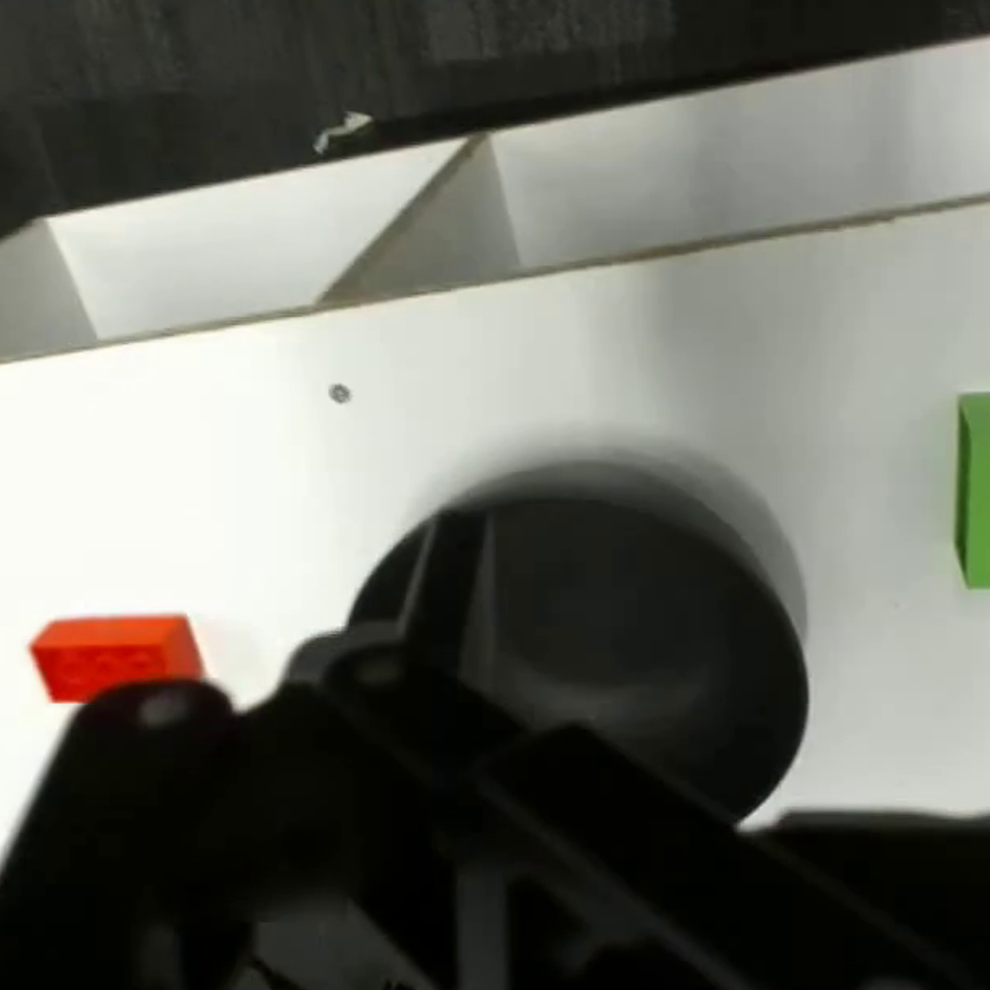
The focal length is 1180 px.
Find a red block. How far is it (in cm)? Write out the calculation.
Pixel: (118, 654)
Endpoints: (36, 668), (194, 634)
Size in pixels = √((194 − 36)² + (668 − 634)²) = 162 px
Actual size ≈ 7.0 cm
Distance = focal length × actual size / size in pixels = 1180 × 7.0 / 162 = 51.0 cm
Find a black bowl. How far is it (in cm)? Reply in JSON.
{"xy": [665, 630], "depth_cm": 46.6}
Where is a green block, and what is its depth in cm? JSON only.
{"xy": [987, 495], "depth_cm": 41.3}
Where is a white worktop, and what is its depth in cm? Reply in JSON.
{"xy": [232, 503], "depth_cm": 48.9}
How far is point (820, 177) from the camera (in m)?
0.701
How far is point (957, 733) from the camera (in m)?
0.497
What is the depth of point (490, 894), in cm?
9.6
